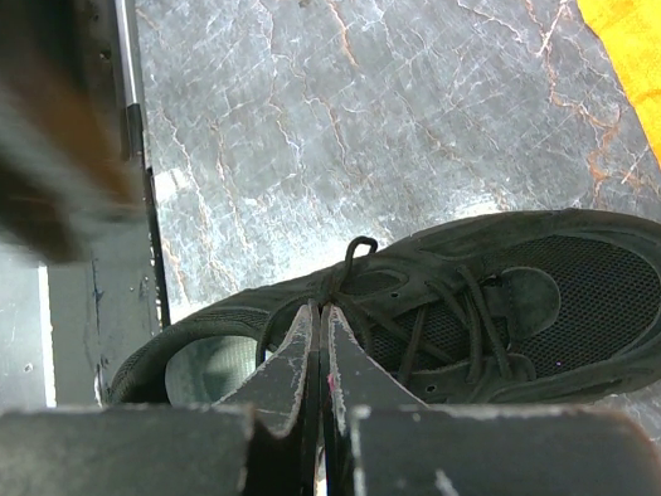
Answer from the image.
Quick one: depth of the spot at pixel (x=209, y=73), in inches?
15.4 inches

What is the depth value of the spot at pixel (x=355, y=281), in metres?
0.224 metres

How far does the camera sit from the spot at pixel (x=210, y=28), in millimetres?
401 millimetres

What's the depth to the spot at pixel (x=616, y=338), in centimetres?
19.2 centimetres

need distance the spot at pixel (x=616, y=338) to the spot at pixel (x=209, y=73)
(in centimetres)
33.8 centimetres

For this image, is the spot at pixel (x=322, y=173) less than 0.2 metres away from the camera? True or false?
false

